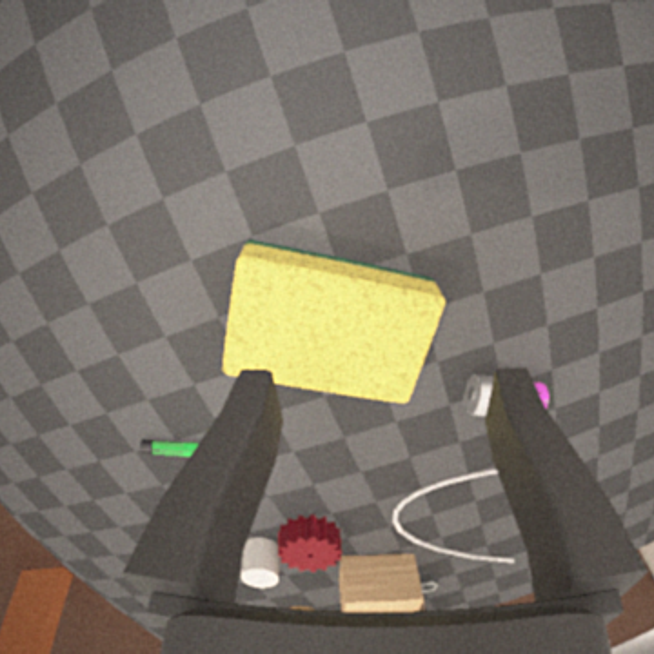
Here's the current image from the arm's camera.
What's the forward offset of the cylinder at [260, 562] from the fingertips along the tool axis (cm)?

Around 5.6 centimetres forward.

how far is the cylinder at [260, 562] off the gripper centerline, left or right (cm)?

I'd say 10.1 centimetres left.

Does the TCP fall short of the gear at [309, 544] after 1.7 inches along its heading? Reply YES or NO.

YES

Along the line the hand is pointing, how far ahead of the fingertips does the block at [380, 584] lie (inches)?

Approx. 2.2 inches.

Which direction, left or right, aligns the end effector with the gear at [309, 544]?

For the gear at [309, 544], it's left.

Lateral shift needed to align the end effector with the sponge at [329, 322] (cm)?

It's 2.7 centimetres left.

